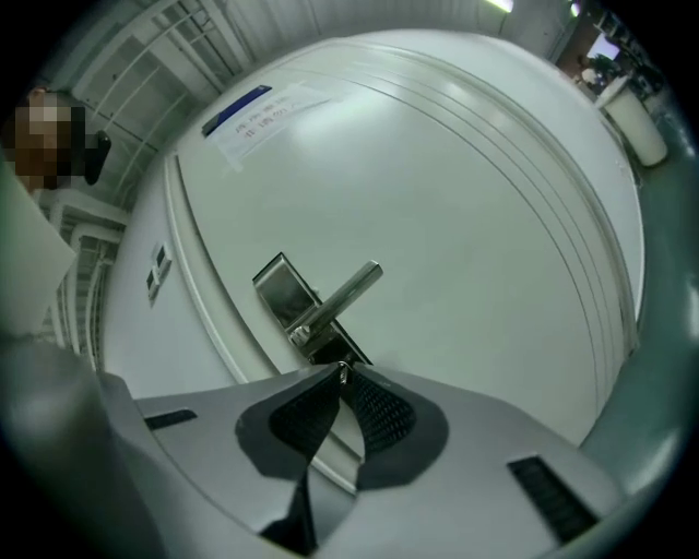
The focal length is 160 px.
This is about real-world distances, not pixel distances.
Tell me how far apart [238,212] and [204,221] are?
4.18 inches

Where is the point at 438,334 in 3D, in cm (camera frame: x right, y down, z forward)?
(12.6, 7.5, 21.4)

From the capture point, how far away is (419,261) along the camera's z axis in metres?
0.23

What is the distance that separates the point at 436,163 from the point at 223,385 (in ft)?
2.10

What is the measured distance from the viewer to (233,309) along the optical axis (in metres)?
0.27

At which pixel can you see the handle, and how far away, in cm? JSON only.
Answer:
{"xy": [341, 296], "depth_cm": 16.9}

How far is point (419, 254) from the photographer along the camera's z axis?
0.23 m

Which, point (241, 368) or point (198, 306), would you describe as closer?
point (241, 368)

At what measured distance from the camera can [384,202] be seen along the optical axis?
244 millimetres

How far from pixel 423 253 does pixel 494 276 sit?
0.13m

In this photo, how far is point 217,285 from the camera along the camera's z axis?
281mm

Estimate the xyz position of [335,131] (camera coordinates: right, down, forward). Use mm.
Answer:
(-30, -314, 272)

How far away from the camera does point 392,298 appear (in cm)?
22.7

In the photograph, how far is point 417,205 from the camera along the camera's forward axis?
0.781ft

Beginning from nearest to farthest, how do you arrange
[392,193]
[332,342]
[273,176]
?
[332,342] → [392,193] → [273,176]

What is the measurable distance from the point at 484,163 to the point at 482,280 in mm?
245

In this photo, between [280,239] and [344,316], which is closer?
[344,316]

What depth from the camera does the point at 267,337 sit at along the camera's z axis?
0.794 ft
